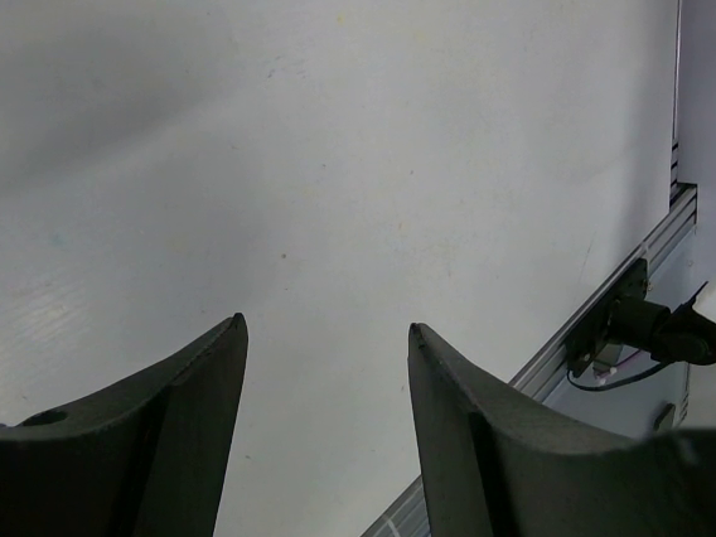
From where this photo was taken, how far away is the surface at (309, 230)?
32.9 centimeters.
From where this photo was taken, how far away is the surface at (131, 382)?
9.3 centimeters.
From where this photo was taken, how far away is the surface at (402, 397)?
43.4 centimeters.
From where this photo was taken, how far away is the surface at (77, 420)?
7.2 centimeters.
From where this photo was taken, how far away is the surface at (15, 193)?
21.9 centimeters.
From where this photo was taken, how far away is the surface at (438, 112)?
38.1 centimeters.
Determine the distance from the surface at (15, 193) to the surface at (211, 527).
18.6 centimeters.
